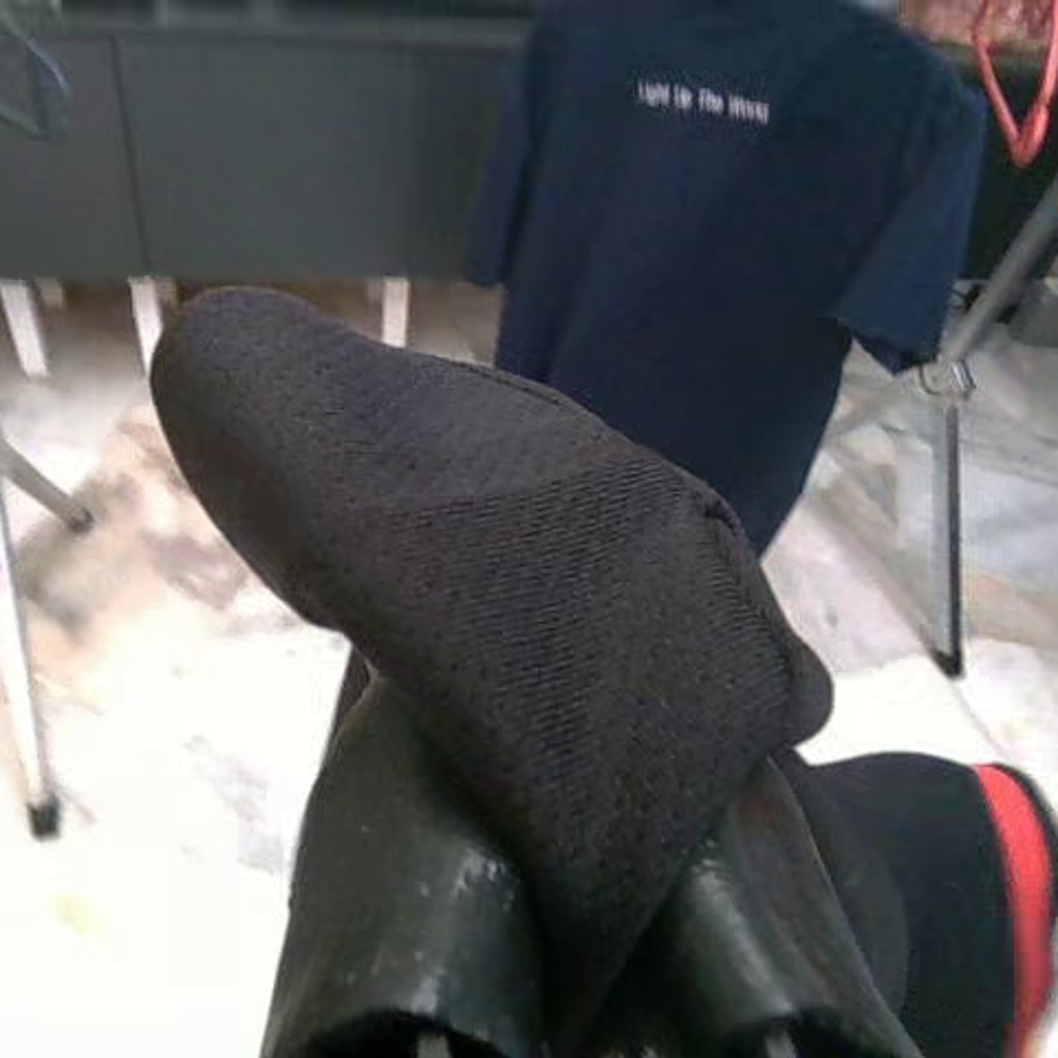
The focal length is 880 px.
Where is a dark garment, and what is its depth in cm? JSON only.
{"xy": [686, 142], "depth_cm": 69.6}
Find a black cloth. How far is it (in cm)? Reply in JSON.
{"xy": [585, 640], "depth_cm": 5.9}
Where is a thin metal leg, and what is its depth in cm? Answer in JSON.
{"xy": [16, 296], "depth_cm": 130.1}
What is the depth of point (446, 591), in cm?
6.3
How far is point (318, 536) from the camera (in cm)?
6.6
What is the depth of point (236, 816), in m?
0.87
